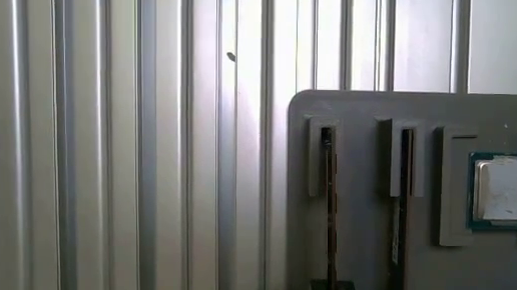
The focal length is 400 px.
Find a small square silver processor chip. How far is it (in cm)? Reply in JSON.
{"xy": [507, 180], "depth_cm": 18.7}
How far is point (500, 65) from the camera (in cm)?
20.3
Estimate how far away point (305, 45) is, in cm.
19.8
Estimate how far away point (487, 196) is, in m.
0.187
